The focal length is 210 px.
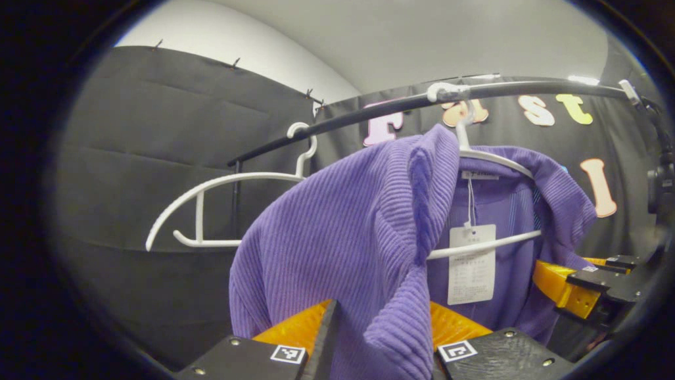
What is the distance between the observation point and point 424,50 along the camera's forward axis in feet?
6.247

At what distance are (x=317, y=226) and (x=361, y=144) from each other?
3.532ft

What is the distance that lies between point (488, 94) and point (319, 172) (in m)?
0.219

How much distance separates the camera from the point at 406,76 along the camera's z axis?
254.0cm

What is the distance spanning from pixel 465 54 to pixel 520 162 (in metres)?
2.774

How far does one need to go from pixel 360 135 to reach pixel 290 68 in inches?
52.69

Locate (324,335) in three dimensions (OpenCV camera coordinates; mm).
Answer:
(-9, 83, 82)

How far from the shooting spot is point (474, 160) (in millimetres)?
181

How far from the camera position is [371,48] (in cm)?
206.6

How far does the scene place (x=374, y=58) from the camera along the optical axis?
2255 mm

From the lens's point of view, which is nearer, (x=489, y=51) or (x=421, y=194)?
(x=421, y=194)

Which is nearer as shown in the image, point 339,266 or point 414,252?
point 414,252

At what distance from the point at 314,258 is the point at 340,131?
122.1 centimetres

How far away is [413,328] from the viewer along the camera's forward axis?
0.063 meters

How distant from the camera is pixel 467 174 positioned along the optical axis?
19.0 centimetres

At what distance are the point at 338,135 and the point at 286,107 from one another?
0.438 meters

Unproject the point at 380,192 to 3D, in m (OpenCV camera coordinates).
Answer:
(0.030, 0.002, 0.142)

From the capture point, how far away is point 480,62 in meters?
1.744

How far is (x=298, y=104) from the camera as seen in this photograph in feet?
4.566

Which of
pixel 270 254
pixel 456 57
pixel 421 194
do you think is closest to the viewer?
pixel 421 194

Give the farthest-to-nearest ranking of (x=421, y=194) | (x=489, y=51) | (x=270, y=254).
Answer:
(x=489, y=51), (x=270, y=254), (x=421, y=194)

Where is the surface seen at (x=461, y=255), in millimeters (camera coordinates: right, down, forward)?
(125, 78, 180)
